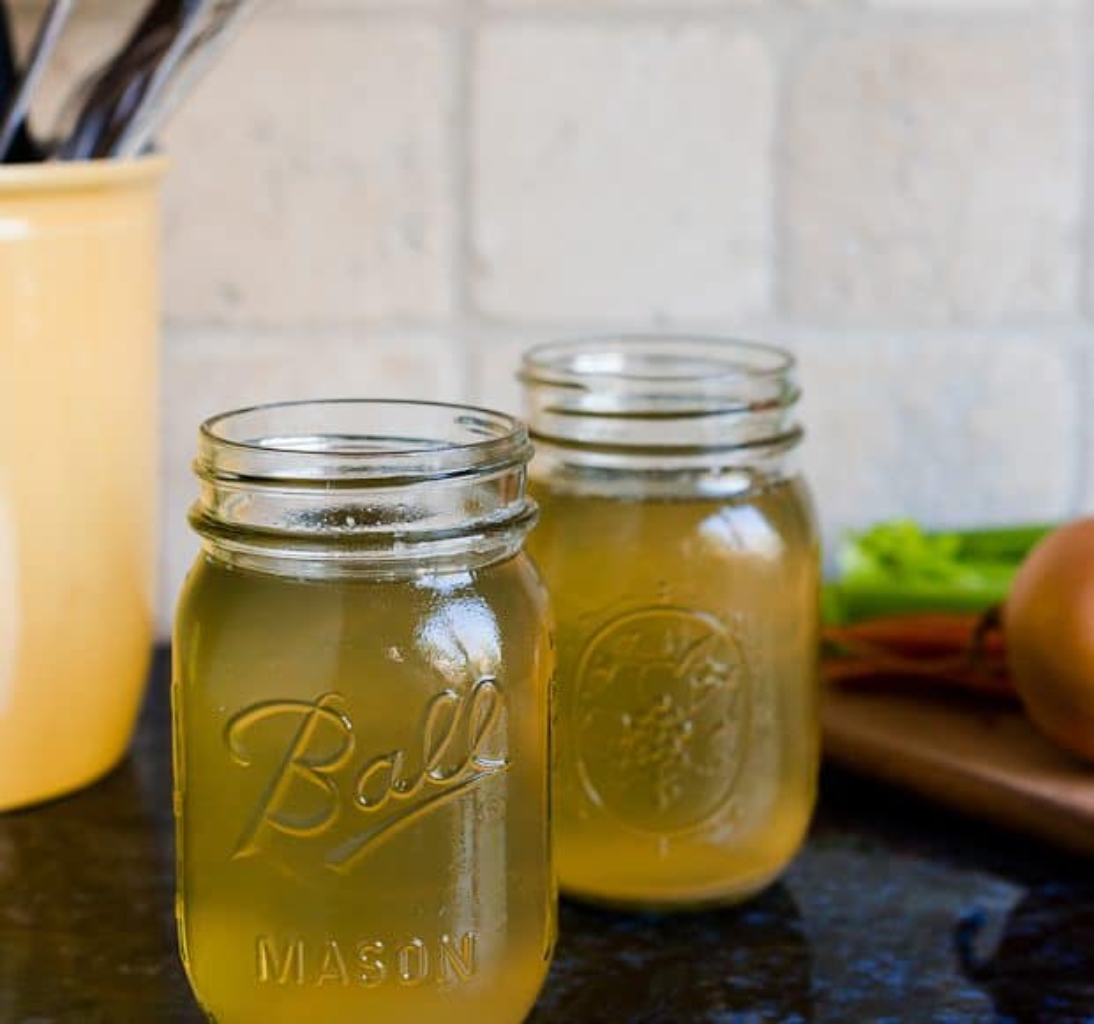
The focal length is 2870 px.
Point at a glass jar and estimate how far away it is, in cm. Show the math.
Location: (674, 613)
Edges: (664, 343), (690, 904)
Apparent span = sqrt((690 - 664)^2 + (904 - 343)^2) = 562 px
Physical span: about 13.0 cm
Depth = focal length * physical span / apparent span = 2870 * 13.0 / 562 = 66.4 cm
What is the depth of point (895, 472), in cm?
91.0
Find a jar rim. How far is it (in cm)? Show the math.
Location: (359, 440)
Edges: (200, 440), (524, 436)
Apparent span = sqrt((524 - 200)^2 + (440 - 436)^2) = 324 px
Physical span: about 6.9 cm
Depth = focal length * physical span / apparent span = 2870 * 6.9 / 324 = 61.1 cm
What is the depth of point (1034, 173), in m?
0.883
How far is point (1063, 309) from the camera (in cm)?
89.6
